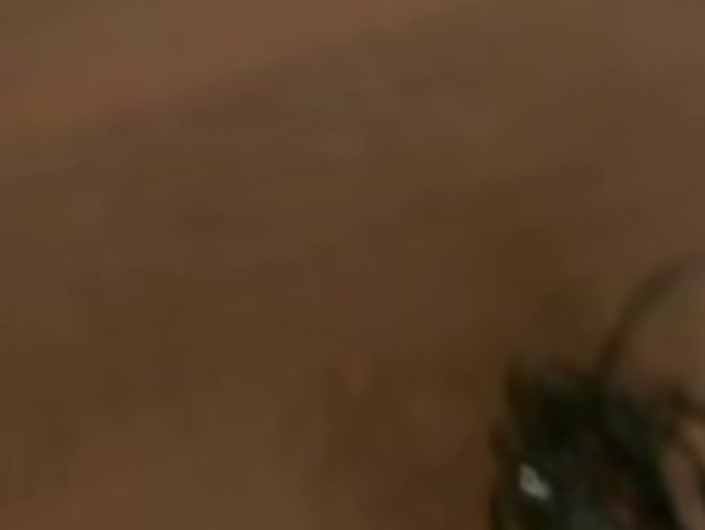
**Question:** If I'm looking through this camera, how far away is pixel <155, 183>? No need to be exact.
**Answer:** about 48 centimeters

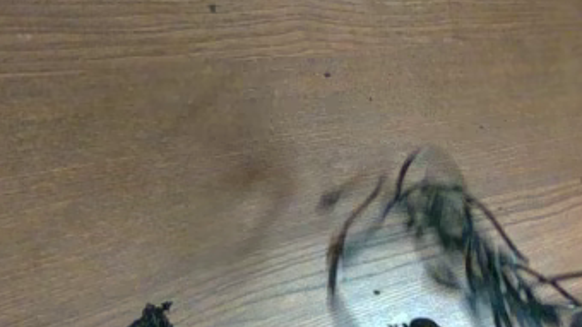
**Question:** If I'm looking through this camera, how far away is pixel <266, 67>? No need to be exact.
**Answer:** about 38 centimeters

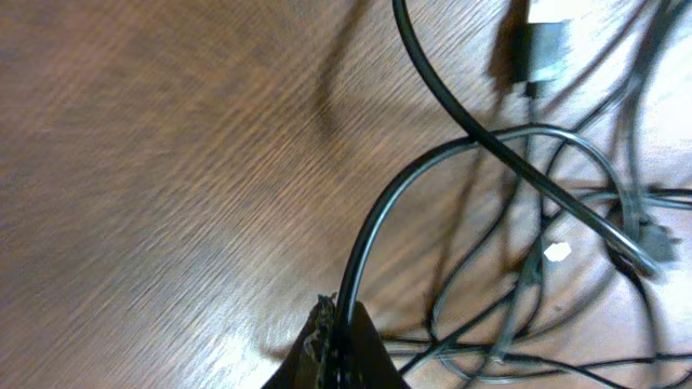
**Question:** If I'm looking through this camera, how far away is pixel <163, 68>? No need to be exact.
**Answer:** about 9 centimeters

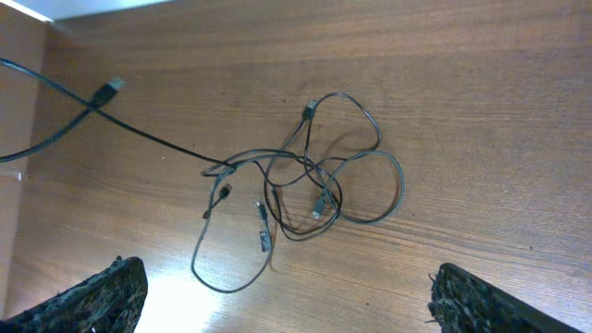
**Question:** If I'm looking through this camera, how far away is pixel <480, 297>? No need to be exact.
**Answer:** about 7 centimeters

